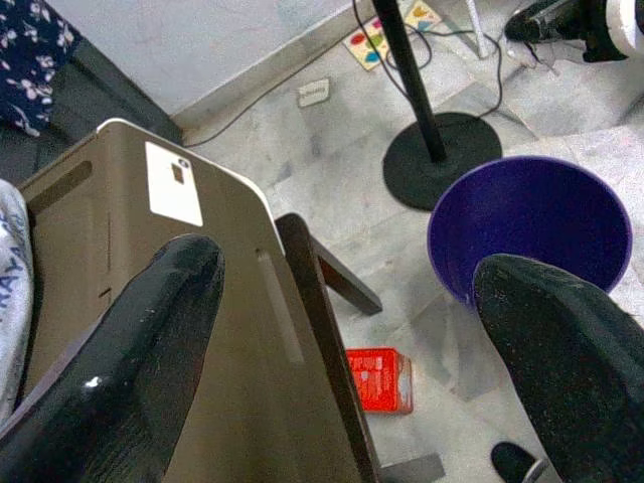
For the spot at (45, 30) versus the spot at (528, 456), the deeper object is the spot at (45, 30).
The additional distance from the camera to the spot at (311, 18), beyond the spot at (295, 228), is 69.0 cm.
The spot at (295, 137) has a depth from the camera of 125.0 cm.
